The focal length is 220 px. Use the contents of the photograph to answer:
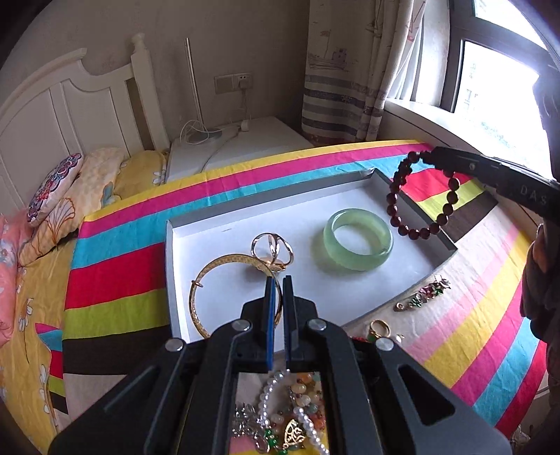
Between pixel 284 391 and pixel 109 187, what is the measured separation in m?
0.822

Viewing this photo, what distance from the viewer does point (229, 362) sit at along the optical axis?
2.16 inches

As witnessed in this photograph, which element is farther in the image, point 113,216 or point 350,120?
point 350,120

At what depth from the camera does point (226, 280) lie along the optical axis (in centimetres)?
20.5

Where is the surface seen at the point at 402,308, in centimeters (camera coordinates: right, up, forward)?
(12.1, -7.7, 17.6)

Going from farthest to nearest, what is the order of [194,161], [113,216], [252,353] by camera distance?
[194,161] → [113,216] → [252,353]

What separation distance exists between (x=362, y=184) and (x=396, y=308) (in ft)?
0.619

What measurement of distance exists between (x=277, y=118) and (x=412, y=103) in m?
0.673

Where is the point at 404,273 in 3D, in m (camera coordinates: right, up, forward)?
(0.136, -0.047, 0.202)

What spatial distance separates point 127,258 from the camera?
22.8 cm

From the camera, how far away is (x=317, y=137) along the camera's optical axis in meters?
0.787

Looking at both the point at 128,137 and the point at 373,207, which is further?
the point at 128,137

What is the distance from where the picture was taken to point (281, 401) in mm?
130

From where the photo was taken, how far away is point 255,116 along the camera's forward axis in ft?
3.167

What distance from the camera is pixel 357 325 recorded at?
170 millimetres

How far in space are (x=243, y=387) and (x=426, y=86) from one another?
1.020 meters

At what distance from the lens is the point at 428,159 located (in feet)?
0.469

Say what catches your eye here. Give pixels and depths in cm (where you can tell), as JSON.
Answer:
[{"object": "striped bedspread", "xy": [140, 252], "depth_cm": 23.5}, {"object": "bracelet", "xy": [417, 196]}]
